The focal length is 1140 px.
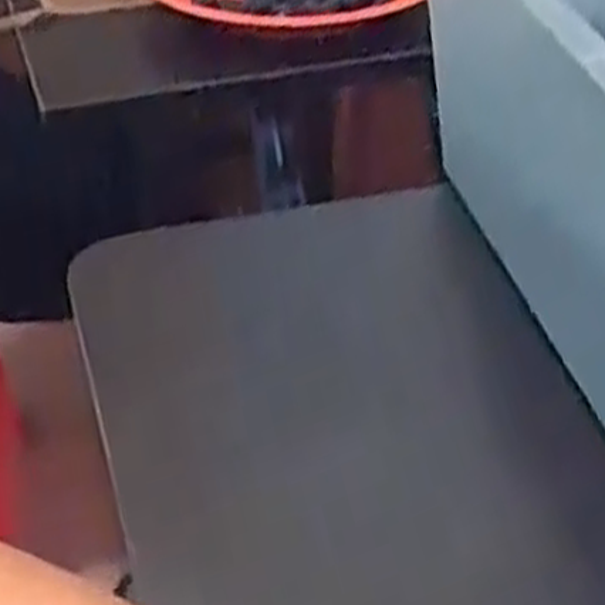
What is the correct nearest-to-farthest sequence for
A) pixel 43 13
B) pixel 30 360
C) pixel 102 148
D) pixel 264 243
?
1. pixel 264 243
2. pixel 43 13
3. pixel 102 148
4. pixel 30 360

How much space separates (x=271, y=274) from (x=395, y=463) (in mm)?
130

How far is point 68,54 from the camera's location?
792 millimetres

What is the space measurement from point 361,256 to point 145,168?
41.1 centimetres

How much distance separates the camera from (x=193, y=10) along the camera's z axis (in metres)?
0.725

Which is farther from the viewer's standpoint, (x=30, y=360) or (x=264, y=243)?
(x=30, y=360)

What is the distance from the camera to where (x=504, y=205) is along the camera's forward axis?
484mm

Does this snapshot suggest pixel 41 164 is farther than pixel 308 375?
Yes

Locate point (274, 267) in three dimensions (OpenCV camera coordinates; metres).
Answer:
(-0.014, -0.017, 0.574)

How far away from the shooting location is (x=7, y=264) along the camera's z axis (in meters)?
0.986

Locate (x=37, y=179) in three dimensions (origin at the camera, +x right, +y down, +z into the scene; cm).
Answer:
(-21.5, -10.0, 92.0)

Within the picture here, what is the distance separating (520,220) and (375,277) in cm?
11.1

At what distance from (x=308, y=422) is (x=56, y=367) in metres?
0.881

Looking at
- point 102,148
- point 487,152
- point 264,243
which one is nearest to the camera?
point 487,152

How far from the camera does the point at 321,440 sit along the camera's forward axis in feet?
2.029

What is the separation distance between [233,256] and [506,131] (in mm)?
150

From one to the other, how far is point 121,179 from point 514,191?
518 mm

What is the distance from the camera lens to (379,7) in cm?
69.7

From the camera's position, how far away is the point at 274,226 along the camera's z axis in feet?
1.840

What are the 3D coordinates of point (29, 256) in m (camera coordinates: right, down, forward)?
(-0.238, -0.040, 0.981)

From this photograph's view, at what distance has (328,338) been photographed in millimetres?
595

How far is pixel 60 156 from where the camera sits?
90.0cm
